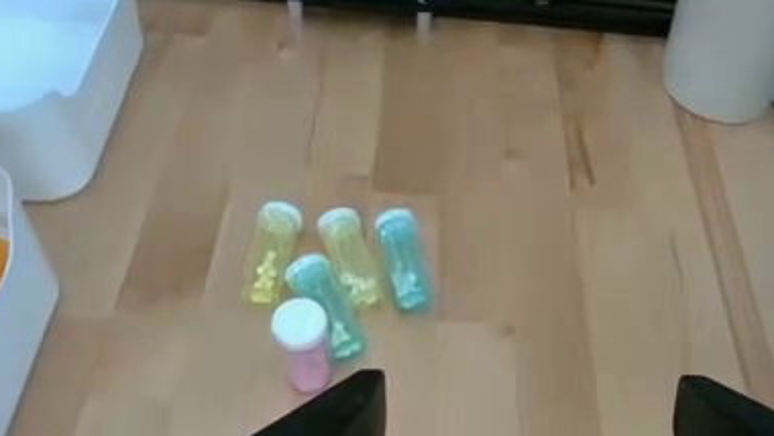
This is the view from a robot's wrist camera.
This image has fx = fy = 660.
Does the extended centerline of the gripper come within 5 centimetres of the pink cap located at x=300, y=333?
no
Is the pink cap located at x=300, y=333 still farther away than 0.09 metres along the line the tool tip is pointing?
yes
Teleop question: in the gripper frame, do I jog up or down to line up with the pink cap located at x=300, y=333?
down
